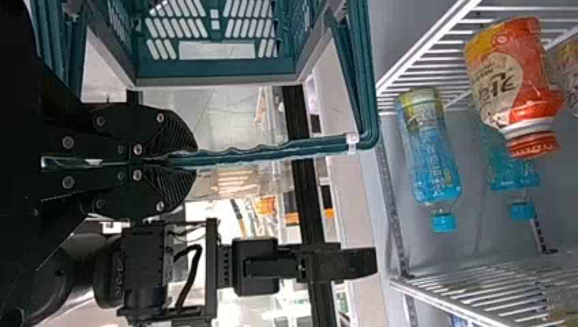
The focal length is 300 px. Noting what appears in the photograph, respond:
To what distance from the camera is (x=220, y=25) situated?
405mm

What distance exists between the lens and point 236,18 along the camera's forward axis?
0.409 metres

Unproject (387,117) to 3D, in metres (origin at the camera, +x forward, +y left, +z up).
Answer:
(0.560, -0.187, 0.084)

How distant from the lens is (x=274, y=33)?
1.356 ft

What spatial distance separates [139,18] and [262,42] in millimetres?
156

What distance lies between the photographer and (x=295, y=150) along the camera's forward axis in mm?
218

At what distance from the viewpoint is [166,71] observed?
1.215ft

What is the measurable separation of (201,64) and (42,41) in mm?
215

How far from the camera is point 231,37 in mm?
416

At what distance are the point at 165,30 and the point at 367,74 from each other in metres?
0.279

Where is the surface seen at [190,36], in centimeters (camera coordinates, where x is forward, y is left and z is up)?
(39.1, 13.2, 16.8)

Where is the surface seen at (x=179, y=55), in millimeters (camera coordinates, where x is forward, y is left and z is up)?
(379, 141, 138)

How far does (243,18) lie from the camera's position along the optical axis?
0.411m

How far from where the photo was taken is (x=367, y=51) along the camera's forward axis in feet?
0.761

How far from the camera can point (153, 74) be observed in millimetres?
365
